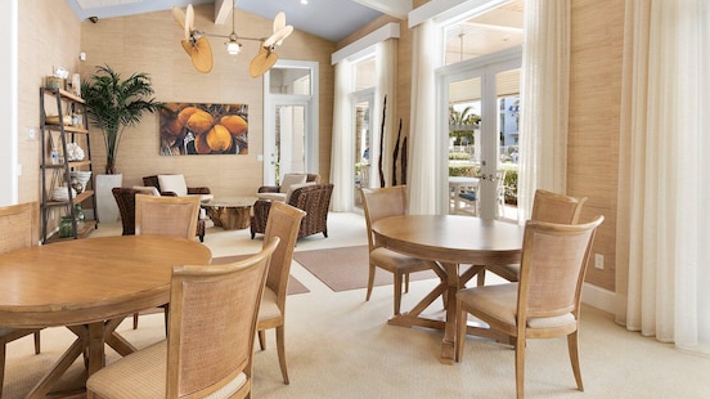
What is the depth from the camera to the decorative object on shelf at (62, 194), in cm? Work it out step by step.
Opposite edges: (51, 194), (77, 194)
Real span parallel to the image plane ≈ 31.0 cm
Span in pixels = 77 - 51 = 26 px
Focal length ≈ 440 px
Depth = focal length * real span / span in pixels = 440 * 31.0 / 26 = 524.6 cm
